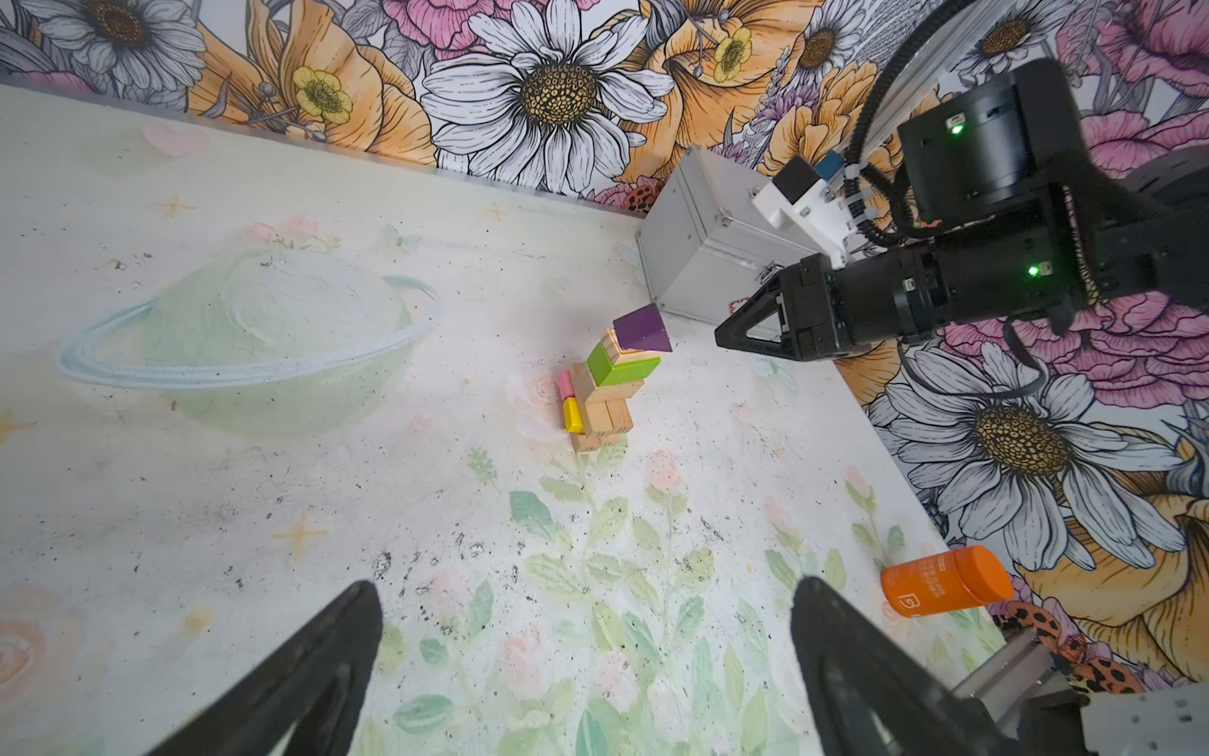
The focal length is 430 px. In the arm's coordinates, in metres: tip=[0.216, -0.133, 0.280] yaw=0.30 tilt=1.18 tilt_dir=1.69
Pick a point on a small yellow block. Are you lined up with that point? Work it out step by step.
Small yellow block: pixel (573, 416)
Spot straight below the gripper: (422, 693)
Offset right in the image ≈ 0.092 m
Offset up in the image ≈ 0.210 m
Image right, in the arm's axes = (cos(yaw), sin(yaw)) = (cos(0.30), sin(0.30)) = (0.955, 0.296)
Image up, in the arm's axes = (-sin(yaw), cos(yaw)) = (-0.296, 0.955)
Move = offset right * image right + offset up * image up = 0.092 * (0.955, 0.296) + 0.210 * (-0.296, 0.955) = (0.026, 0.228) m
Target = tip + move = (0.216, -0.133) + (0.026, 0.228) = (0.242, 0.095) m
Distance to move = sqrt(0.026^2 + 0.228^2) = 0.229 m
Lined up (within 0.02 m)? 0.229 >= 0.02, so no
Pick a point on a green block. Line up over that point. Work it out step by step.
Green block: pixel (611, 373)
Spot straight below the gripper: (422, 693)
Offset right in the image ≈ 0.101 m
Offset up in the image ≈ 0.216 m
Image right, in the arm's axes = (cos(yaw), sin(yaw)) = (cos(0.30), sin(0.30)) = (0.955, 0.296)
Image up, in the arm's axes = (-sin(yaw), cos(yaw)) = (-0.296, 0.955)
Move = offset right * image right + offset up * image up = 0.101 * (0.955, 0.296) + 0.216 * (-0.296, 0.955) = (0.033, 0.236) m
Target = tip + move = (0.216, -0.133) + (0.033, 0.236) = (0.249, 0.103) m
Distance to move = sqrt(0.033^2 + 0.236^2) = 0.238 m
Lined up before the move (within 0.02 m)? 0.238 >= 0.02, so no
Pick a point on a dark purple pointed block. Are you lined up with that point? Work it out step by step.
Dark purple pointed block: pixel (640, 329)
Spot straight below the gripper: (422, 693)
Offset right in the image ≈ 0.111 m
Offset up in the image ≈ 0.237 m
Image right, in the arm's axes = (cos(yaw), sin(yaw)) = (cos(0.30), sin(0.30)) = (0.955, 0.296)
Image up, in the arm's axes = (-sin(yaw), cos(yaw)) = (-0.296, 0.955)
Move = offset right * image right + offset up * image up = 0.111 * (0.955, 0.296) + 0.237 * (-0.296, 0.955) = (0.036, 0.259) m
Target = tip + move = (0.216, -0.133) + (0.036, 0.259) = (0.252, 0.126) m
Distance to move = sqrt(0.036^2 + 0.259^2) = 0.261 m
Lined up (within 0.02 m)? 0.261 >= 0.02, so no
